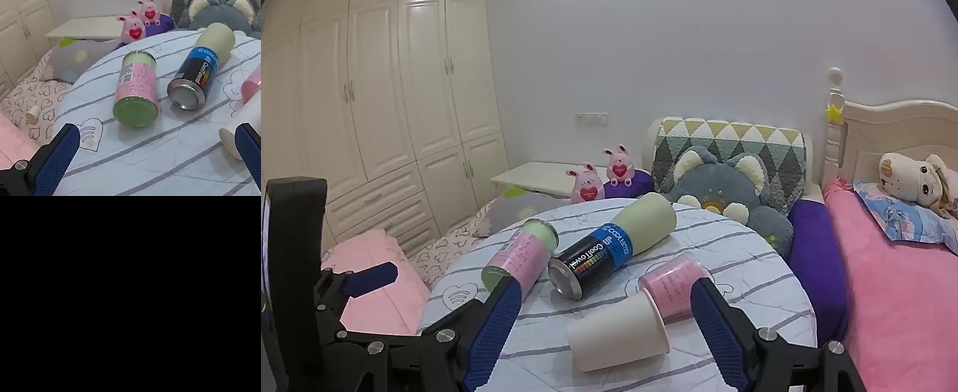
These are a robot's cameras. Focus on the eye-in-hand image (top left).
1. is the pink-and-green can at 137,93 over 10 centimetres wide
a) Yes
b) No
b
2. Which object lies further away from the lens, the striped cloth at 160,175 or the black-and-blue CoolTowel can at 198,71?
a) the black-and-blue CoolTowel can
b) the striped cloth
a
